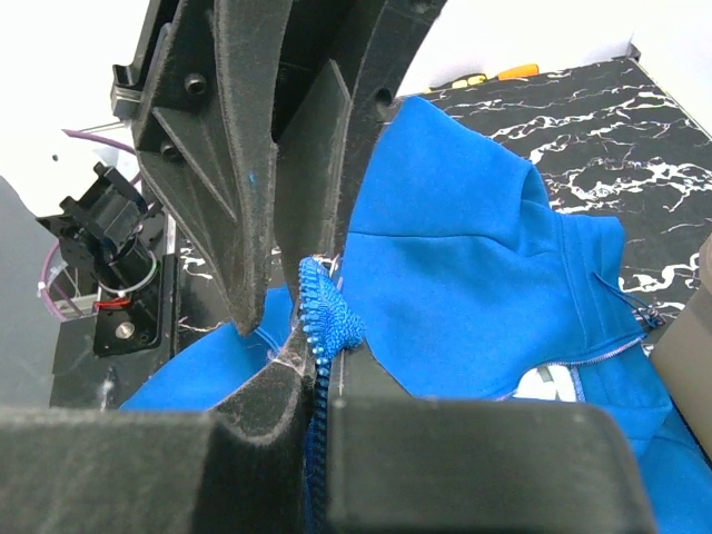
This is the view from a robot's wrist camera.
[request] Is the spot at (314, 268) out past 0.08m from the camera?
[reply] Yes.
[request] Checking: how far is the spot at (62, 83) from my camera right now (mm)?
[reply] The depth is 695mm.
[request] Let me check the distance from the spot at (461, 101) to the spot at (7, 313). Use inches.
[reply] Roughly 26in in a straight line.
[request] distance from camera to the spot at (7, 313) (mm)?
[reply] Maybe 549mm.
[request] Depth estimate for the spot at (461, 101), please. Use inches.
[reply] Depth: 29in.
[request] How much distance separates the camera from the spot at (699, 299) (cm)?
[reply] It's 37cm away.
